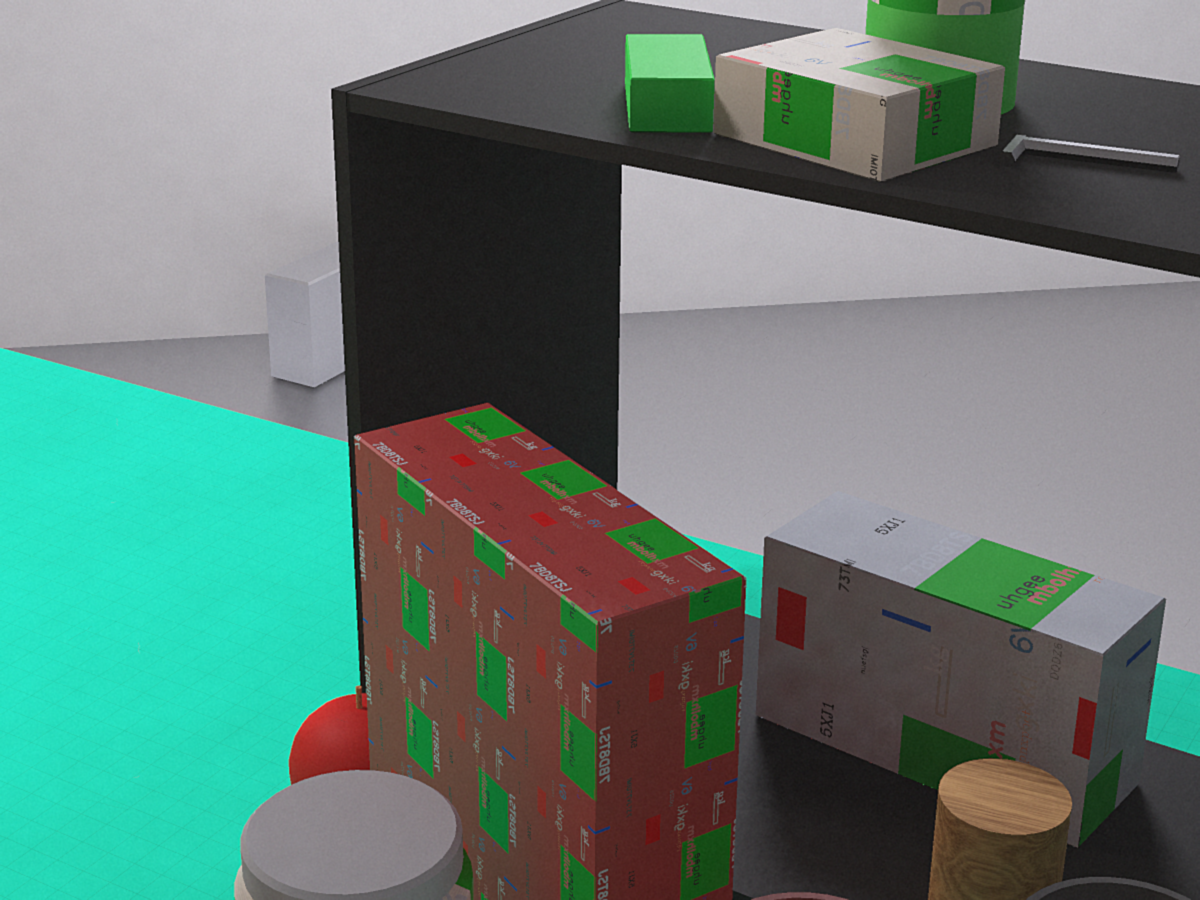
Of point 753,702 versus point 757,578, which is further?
point 757,578

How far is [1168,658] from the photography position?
2.750 meters

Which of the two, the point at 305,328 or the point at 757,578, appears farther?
the point at 305,328

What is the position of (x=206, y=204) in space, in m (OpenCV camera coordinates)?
(-0.728, -0.454, 3.693)

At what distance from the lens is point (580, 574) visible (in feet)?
2.123

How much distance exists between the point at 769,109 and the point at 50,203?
3131 mm

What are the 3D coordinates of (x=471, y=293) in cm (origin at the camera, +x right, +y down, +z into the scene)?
(-5.8, -7.0, 89.6)

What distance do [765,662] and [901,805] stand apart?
0.095 m

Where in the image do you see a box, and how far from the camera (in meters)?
(858, 102), 0.683 meters

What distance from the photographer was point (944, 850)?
78.8cm

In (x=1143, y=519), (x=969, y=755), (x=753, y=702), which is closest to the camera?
(x=969, y=755)

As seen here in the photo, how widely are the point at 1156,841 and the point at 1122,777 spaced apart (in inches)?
1.25

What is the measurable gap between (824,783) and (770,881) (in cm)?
7.8

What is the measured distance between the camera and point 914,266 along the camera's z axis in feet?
13.132

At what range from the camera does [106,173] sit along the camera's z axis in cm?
363.6

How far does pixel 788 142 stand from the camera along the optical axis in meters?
0.712

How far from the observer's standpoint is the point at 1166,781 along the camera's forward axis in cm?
90.1

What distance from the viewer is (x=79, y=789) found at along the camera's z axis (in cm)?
90.1
